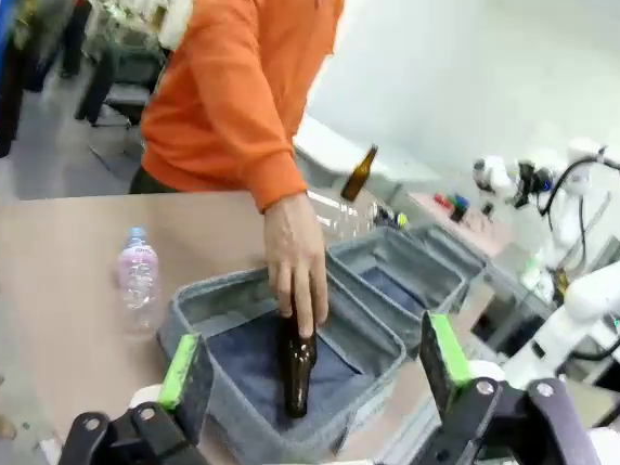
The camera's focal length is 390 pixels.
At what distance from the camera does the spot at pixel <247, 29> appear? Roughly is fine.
582 mm

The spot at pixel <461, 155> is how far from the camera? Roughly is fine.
3260 mm

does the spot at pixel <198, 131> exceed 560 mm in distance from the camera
Yes

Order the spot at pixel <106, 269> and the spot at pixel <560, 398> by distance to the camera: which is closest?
The spot at pixel <560, 398>

